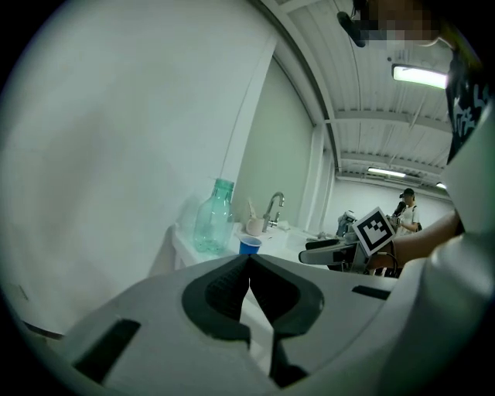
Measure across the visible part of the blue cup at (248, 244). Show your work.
True size ≈ 6.3 cm
Edges: (239, 244), (260, 246)
Size in the image = √((260 − 239)² + (246 − 244)²) = 21 px
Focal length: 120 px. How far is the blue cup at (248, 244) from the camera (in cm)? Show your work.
Distance from the camera = focal length × true size ÷ size in the image = 120 × 6.3 ÷ 21 = 36.0 cm
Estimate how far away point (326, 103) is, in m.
1.369
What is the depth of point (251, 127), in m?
0.737
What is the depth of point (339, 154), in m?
2.719
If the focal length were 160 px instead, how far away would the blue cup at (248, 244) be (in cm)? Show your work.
Distance from the camera = focal length × true size ÷ size in the image = 160 × 6.3 ÷ 21 = 48.0 cm
